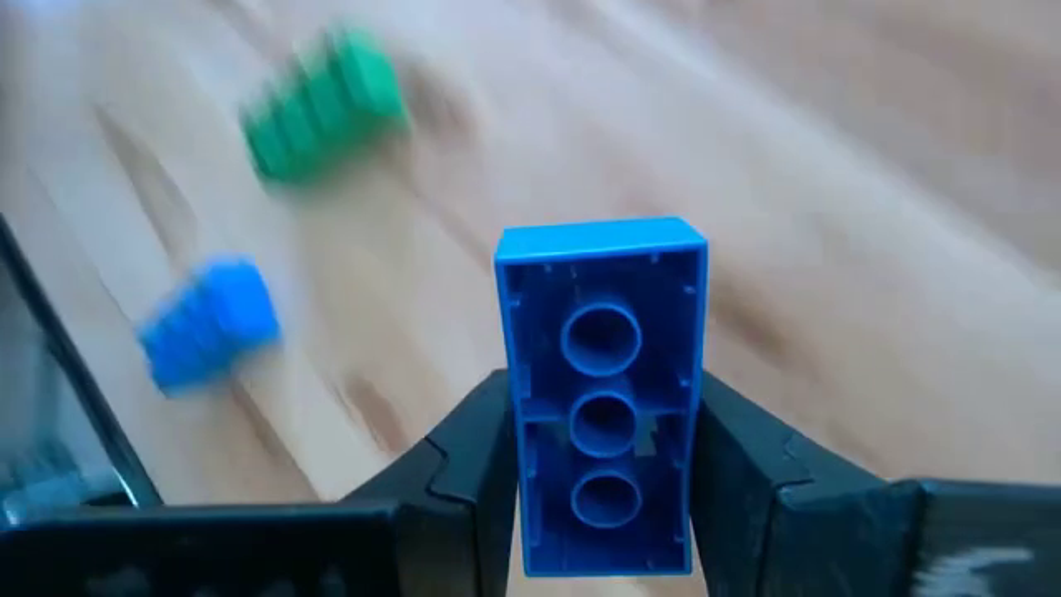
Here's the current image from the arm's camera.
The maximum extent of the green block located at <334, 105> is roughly 7 centimeters.
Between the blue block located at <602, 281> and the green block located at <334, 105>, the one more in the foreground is the blue block.
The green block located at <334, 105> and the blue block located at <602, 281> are 16 centimeters apart.
